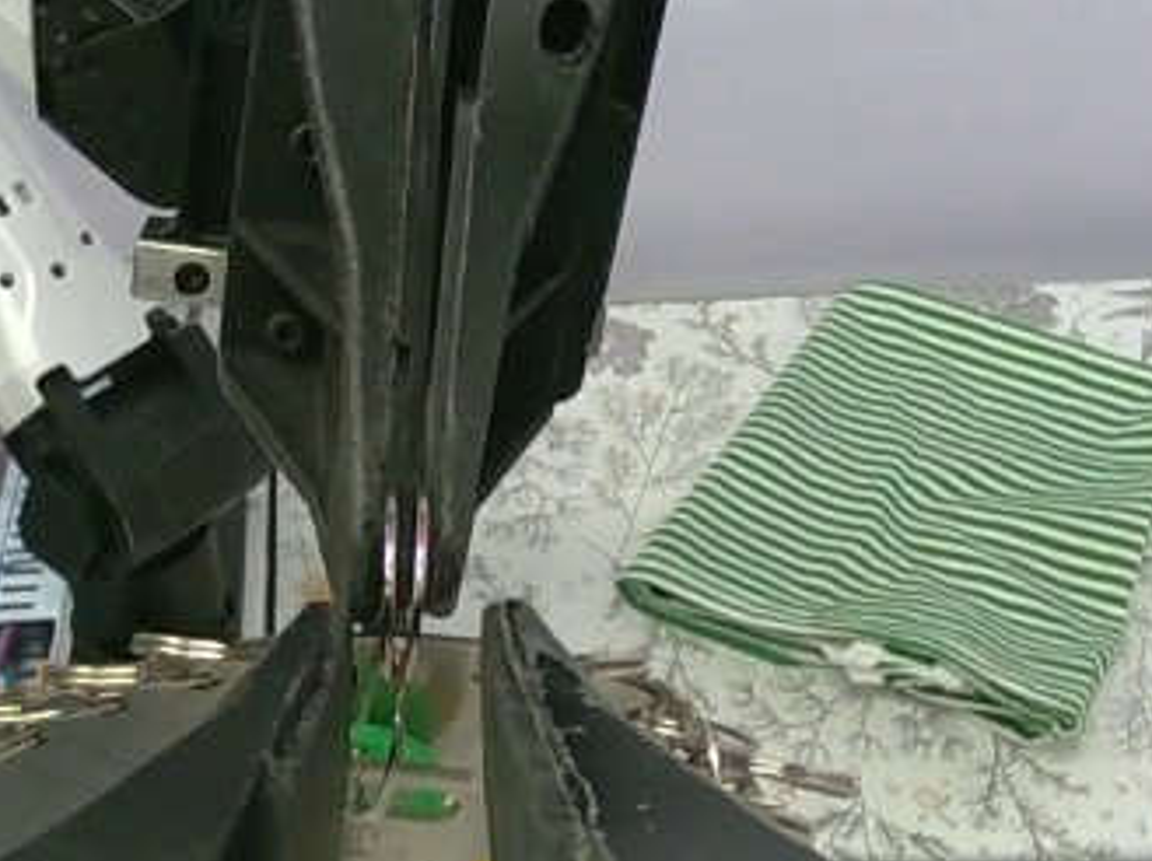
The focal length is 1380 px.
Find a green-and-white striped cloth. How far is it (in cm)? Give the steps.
Pixel: (929, 512)
Opposite edges: (731, 441), (1138, 569)
Apparent size = sqrt((1138 - 731)^2 + (569 - 441)^2) = 427 px
True size: about 18.6 cm
Depth = focal length * true size / apparent size = 1380 * 18.6 / 427 = 60.1 cm
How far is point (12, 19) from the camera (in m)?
0.352
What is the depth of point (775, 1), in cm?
73.9
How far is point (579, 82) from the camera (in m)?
0.180
